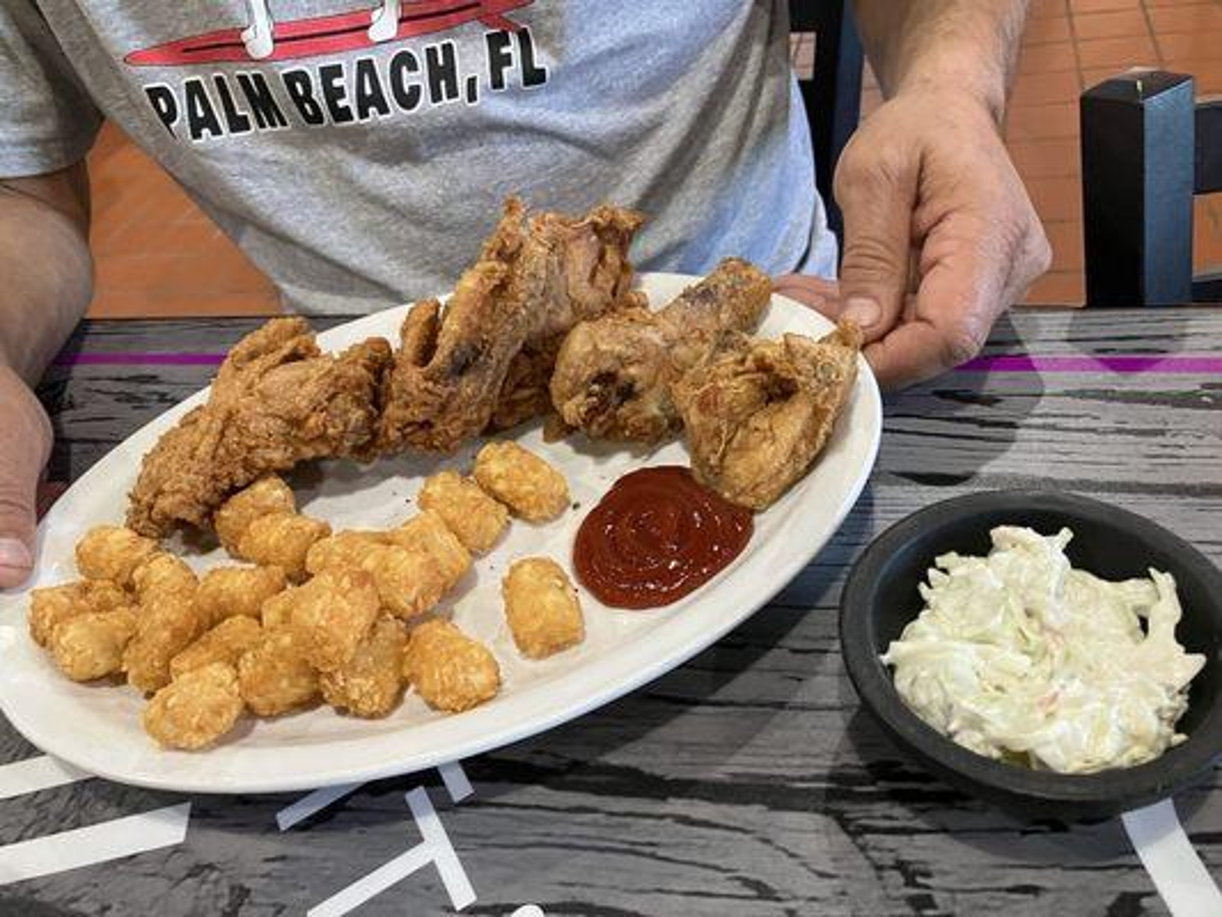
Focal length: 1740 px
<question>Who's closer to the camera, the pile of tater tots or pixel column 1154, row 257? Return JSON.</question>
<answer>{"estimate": "pile of tater tots"}</answer>
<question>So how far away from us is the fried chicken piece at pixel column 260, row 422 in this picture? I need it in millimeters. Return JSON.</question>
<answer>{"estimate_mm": 593}</answer>
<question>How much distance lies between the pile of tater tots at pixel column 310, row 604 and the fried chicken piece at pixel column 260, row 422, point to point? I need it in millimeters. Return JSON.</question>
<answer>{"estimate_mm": 98}</answer>
